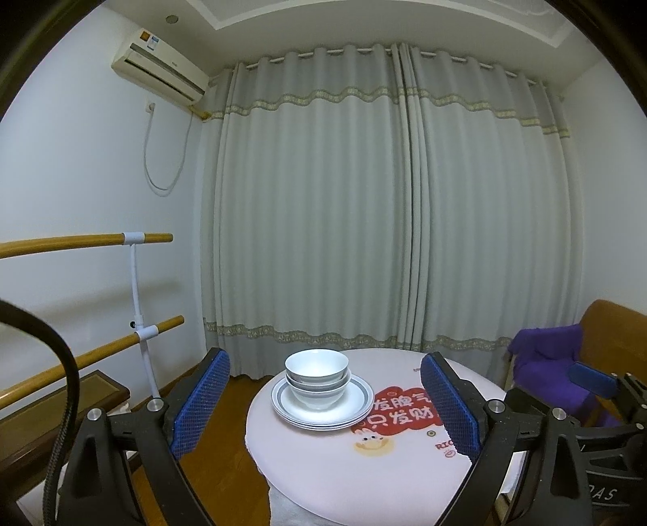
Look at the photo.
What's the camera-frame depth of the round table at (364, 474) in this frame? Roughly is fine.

0.36 m.

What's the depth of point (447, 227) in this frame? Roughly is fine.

1.25 m.

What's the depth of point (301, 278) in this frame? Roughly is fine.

1.58 m.

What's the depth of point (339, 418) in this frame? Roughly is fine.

0.48 m.

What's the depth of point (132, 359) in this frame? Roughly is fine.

1.21 m.

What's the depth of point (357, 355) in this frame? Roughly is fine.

0.83 m.

